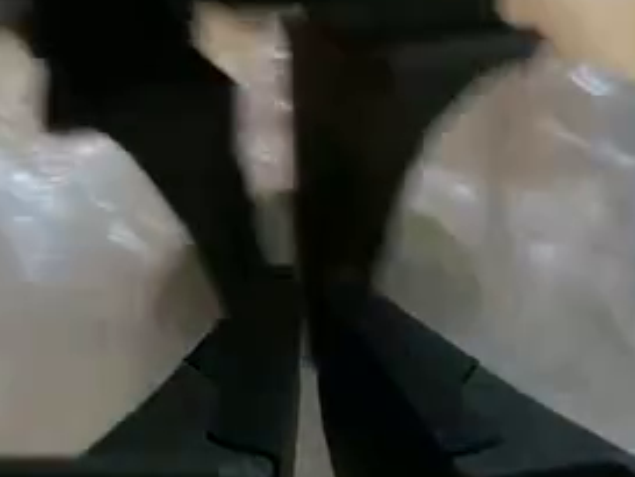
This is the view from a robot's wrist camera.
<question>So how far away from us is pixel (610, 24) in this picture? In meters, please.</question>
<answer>0.302</answer>
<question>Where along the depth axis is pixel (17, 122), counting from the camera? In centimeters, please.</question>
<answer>24.1</answer>
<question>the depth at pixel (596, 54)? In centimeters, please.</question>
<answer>29.7</answer>
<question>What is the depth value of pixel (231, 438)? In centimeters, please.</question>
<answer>6.2</answer>
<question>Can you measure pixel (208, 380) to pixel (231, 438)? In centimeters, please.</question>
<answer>1.1</answer>
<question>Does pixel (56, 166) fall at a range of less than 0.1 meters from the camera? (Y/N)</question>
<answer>N</answer>
